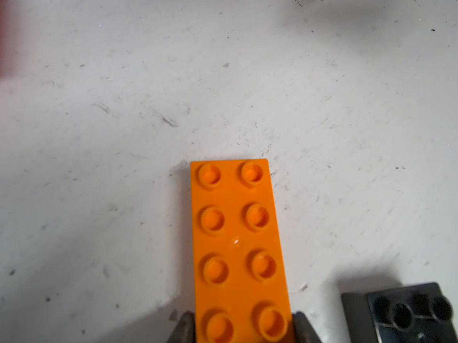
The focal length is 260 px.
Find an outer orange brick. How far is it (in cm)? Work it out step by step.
Position in the image: (244, 319)
Edge pixels: (194, 262), (282, 259)
Size in the image = √((282 − 194)² + (262 − 259)²) = 88 px
Physical size ≈ 3.0 cm
Depth = focal length × physical size / size in the image = 260 × 3.0 / 88 = 8.9 cm
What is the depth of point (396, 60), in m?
0.174
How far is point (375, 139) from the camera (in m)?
0.146
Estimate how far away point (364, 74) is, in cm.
16.4
